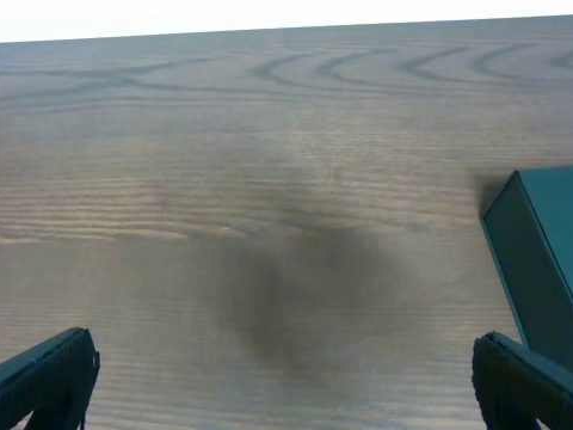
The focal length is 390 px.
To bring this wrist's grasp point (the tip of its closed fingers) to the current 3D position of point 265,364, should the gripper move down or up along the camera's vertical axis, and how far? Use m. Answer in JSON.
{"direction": "down", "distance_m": 0.093}

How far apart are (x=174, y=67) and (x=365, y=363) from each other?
456 mm

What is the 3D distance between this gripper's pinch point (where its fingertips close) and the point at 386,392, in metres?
0.26

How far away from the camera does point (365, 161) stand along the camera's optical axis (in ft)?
1.43

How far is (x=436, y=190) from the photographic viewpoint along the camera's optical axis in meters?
0.41

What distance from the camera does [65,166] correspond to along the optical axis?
45.7 cm

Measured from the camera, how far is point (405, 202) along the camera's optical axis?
407 mm

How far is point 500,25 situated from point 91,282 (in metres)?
0.63

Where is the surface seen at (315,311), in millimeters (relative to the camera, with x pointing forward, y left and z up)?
(351, -26, -87)

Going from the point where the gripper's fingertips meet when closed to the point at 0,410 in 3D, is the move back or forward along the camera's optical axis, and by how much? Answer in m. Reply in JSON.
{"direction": "back", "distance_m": 0.030}

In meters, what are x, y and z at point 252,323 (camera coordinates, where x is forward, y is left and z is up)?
(0.348, 0.031, -0.097)

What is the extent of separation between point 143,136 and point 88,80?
0.15 m

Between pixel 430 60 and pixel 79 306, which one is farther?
pixel 430 60

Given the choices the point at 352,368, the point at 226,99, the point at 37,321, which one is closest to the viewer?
the point at 352,368

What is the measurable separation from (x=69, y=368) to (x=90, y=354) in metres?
0.01

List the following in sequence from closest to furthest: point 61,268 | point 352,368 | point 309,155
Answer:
point 352,368 < point 61,268 < point 309,155

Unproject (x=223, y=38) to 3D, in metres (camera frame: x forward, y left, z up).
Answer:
(0.571, 0.093, 0.261)

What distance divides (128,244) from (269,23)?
1.265 ft

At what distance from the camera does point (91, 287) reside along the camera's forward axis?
0.37 meters

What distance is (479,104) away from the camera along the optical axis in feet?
1.55

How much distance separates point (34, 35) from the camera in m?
0.59

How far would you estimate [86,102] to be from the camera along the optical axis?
1.691 feet

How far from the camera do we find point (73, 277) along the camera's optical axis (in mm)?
381

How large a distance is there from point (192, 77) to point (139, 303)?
32.0 cm

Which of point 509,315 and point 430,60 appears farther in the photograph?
point 430,60

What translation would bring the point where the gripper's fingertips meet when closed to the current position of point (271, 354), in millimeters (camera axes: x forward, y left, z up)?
(238, 12, -86)
